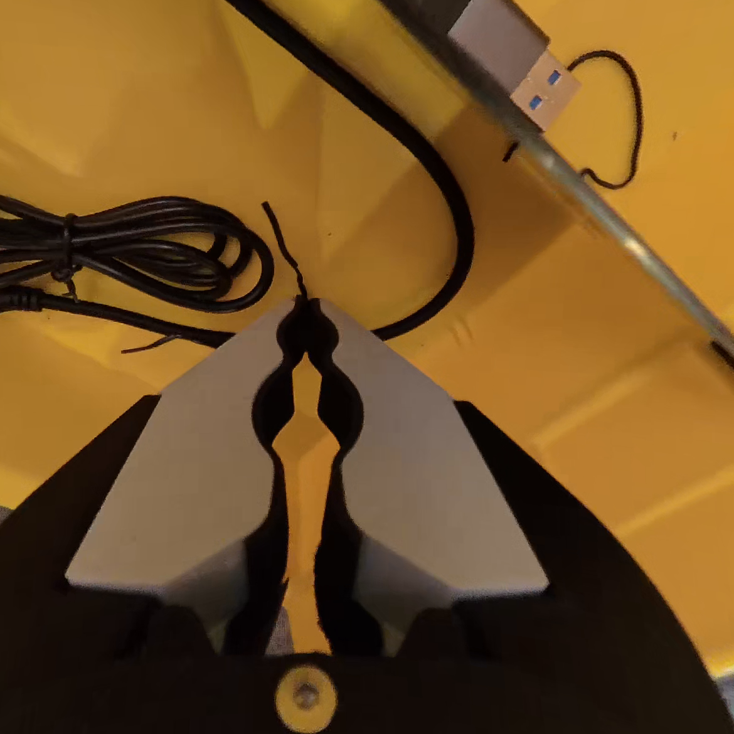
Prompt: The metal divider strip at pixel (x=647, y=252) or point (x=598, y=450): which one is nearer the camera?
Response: The metal divider strip at pixel (x=647, y=252) is the nearer one.

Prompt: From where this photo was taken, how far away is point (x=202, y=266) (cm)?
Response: The camera is 13.3 cm from point (x=202, y=266).

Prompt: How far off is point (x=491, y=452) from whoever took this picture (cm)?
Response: 8.7 cm from the camera.

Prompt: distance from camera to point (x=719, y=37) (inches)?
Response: Roughly 4.8 in from the viewpoint.

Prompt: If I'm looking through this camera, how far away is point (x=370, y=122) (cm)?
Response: I'd say 12.3 cm.

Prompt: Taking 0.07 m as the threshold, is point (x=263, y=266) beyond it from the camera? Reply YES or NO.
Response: YES

